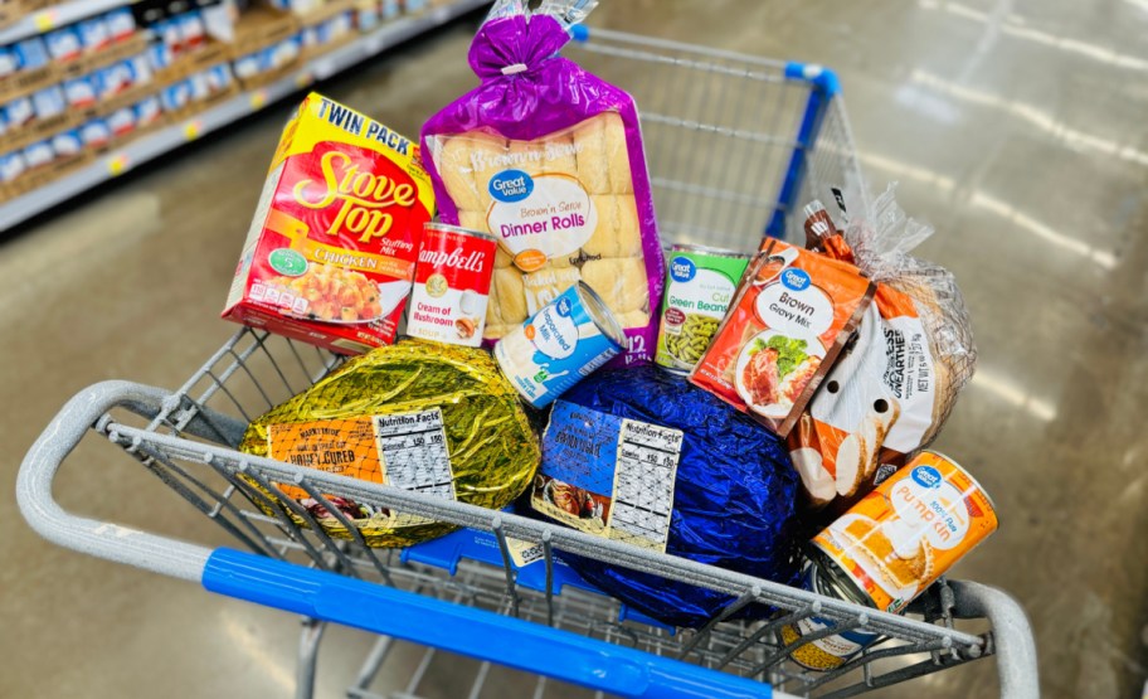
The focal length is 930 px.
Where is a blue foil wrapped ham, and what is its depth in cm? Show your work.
Position in the image: (701, 495)
Endpoints: (553, 414), (797, 571)
Span in pixels = sqrt((797 - 553)**2 + (571 - 414)**2) = 290 px
True span ~ 22.2 cm
Depth = focal length * true span / span in pixels = 930 * 22.2 / 290 = 71.2 cm
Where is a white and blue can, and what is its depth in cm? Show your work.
Position in the image: (559, 345)
Endpoints: (510, 382), (608, 309)
Span in pixels = sqrt((608 - 510)**2 + (382 - 309)**2) = 122 px
True span ~ 9.5 cm
Depth = focal length * true span / span in pixels = 930 * 9.5 / 122 = 72.4 cm
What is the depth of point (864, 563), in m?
0.649
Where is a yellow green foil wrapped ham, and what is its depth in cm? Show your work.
Position in the image: (405, 436)
Endpoints: (239, 446), (529, 428)
Span in pixels = sqrt((529 - 239)**2 + (446 - 428)**2) = 291 px
True span ~ 21.9 cm
Depth = focal length * true span / span in pixels = 930 * 21.9 / 291 = 70.0 cm
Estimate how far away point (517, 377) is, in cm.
73.6
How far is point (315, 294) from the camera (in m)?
0.759
